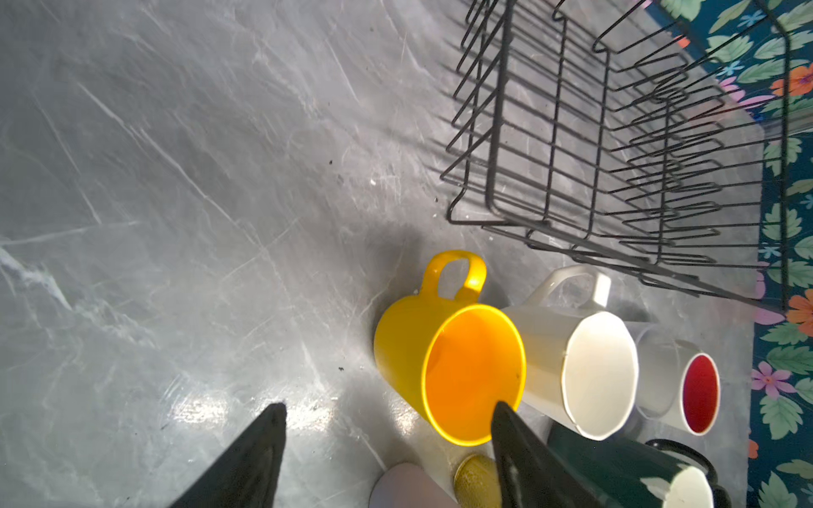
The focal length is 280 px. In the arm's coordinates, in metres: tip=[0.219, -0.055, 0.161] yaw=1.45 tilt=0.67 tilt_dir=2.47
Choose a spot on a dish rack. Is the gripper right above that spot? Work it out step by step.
Dish rack: pixel (605, 149)
Going straight down, the gripper lands at: (316, 339)
Error right in the picture ≈ 0.373 m
Error up in the picture ≈ 0.210 m
Picture right, in the arm's axes = (cos(yaw), sin(yaw)) = (cos(1.45), sin(1.45)) = (0.121, 0.993)
Picture up, in the arm's axes = (-sin(yaw), cos(yaw)) = (-0.993, 0.121)
Move = error right × picture right + error up × picture up = 0.373 × (0.121, 0.993) + 0.210 × (-0.993, 0.121) = (-0.163, 0.396) m
Target = tip + move = (0.219, -0.055) + (-0.163, 0.396) = (0.056, 0.341) m
Length of the move = √((-0.163)² + 0.396²) = 0.428 m
Lined up (within 0.02 m)? 0.428 ≥ 0.02, so no
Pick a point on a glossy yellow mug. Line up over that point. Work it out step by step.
Glossy yellow mug: pixel (472, 352)
Going straight down, the gripper lands at: (316, 339)
Error right in the picture ≈ 0.117 m
Error up in the picture ≈ -0.010 m
Picture right, in the arm's axes = (cos(yaw), sin(yaw)) = (cos(1.45), sin(1.45)) = (0.121, 0.993)
Picture up, in the arm's axes = (-sin(yaw), cos(yaw)) = (-0.993, 0.121)
Move = error right × picture right + error up × picture up = 0.117 × (0.121, 0.993) + (-0.010) × (-0.993, 0.121) = (0.024, 0.115) m
Target = tip + move = (0.219, -0.055) + (0.024, 0.115) = (0.243, 0.060) m
Length of the move = √(0.024² + 0.115²) = 0.117 m
Lined up before the move (within 0.02 m)? 0.117 ≥ 0.02, so no
